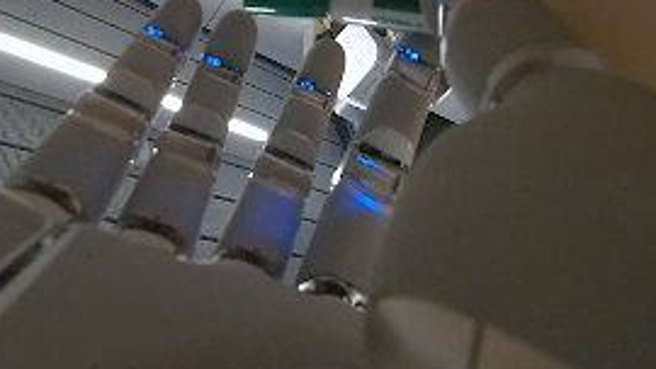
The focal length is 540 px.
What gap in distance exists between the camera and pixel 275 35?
296.6 centimetres

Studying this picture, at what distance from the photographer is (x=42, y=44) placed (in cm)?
205.0

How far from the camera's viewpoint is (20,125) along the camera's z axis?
1801 millimetres

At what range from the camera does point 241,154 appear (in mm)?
2455
